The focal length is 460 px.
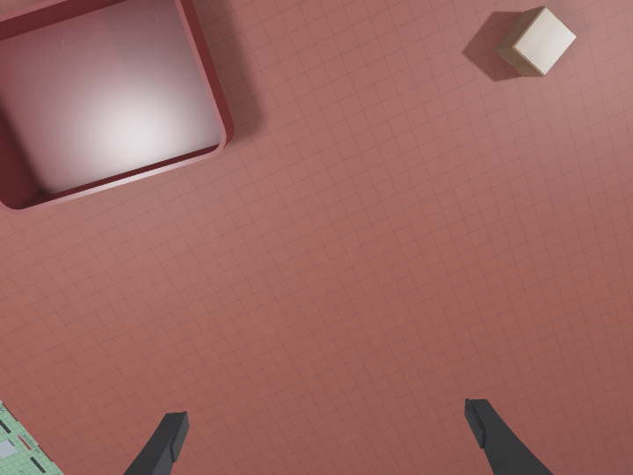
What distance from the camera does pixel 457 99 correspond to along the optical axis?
36.9cm

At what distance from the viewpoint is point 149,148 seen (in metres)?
0.36

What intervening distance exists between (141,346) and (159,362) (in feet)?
0.08

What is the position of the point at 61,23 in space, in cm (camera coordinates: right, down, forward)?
(-18.4, -15.4, 33.3)

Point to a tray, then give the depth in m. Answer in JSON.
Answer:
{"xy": [103, 98], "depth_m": 0.351}

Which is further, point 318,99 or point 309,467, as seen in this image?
point 309,467

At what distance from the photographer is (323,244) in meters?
0.40

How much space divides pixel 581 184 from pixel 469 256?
0.11m

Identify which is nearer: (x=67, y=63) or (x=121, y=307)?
(x=67, y=63)

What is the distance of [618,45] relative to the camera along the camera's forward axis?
1.186 feet

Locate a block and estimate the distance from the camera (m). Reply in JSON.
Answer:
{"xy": [535, 42], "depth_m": 0.326}

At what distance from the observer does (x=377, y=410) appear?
1.525 feet

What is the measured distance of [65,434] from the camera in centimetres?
45.4

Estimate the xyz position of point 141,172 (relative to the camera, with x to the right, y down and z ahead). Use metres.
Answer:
(-0.125, -0.046, 0.330)

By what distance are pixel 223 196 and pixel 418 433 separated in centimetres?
31.2

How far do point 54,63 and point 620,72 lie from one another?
0.44 metres

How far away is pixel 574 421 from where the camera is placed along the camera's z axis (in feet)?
1.58

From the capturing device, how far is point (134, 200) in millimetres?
382

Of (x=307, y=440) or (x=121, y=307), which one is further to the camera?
(x=307, y=440)
